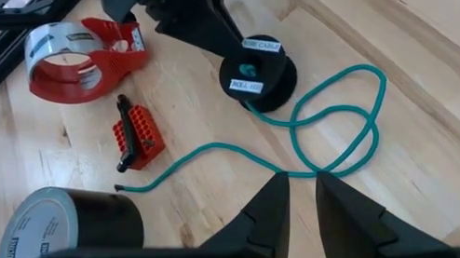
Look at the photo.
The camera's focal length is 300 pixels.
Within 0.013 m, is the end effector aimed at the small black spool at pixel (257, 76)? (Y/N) N
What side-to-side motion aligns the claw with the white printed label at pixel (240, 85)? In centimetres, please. Taken left-right from the claw, the white printed label at pixel (240, 85) is located 4.0 cm to the left.
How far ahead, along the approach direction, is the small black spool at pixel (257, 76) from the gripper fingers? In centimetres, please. Depth-wise, along the approach, the small black spool at pixel (257, 76) lies in front of the fingers by 17.2 cm.
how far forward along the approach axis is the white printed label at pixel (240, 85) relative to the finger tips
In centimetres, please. The along-axis distance from the fingertips to the white printed label at pixel (240, 85) works out to 17.1 cm.
